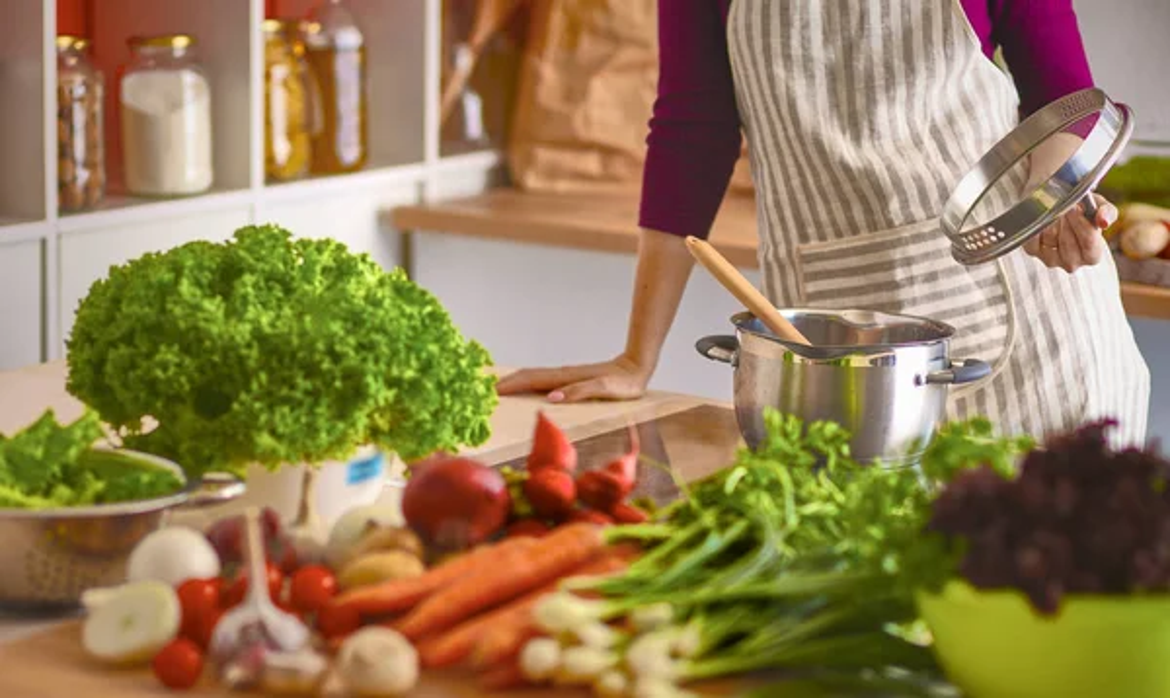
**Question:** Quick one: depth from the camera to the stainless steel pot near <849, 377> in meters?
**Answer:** 2.35

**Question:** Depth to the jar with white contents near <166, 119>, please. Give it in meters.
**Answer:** 3.77

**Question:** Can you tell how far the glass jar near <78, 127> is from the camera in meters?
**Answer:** 3.61

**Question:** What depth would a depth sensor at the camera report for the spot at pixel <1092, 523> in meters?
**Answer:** 1.85

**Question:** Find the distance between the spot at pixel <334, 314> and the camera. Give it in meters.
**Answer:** 2.20

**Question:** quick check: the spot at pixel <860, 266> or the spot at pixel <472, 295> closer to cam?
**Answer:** spot at pixel <860, 266>

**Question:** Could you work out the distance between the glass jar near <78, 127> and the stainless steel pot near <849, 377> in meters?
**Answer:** 1.56

